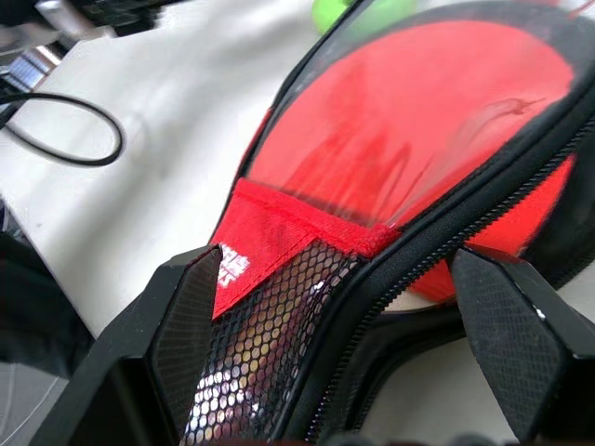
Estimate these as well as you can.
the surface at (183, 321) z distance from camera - 7.3 cm
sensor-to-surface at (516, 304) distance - 7.1 cm
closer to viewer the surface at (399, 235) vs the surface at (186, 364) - The surface at (186, 364)
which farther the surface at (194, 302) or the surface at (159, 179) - The surface at (159, 179)
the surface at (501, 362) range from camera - 7.6 cm
